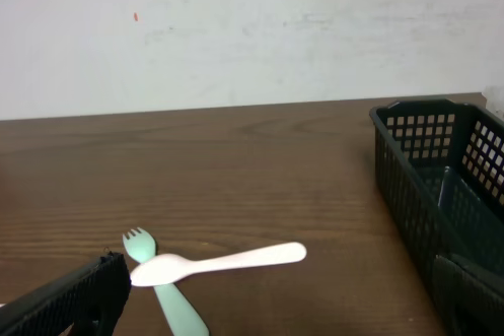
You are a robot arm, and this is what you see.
- Is nudging the white spoon seen at (x=167, y=268) to the right in the camera frame the way to close the gap between it and the gripper?
- yes
- On a round trip from its current spot to the white spoon seen at (x=167, y=268) and back, does the gripper's outbound leg head left in the camera view?
- yes
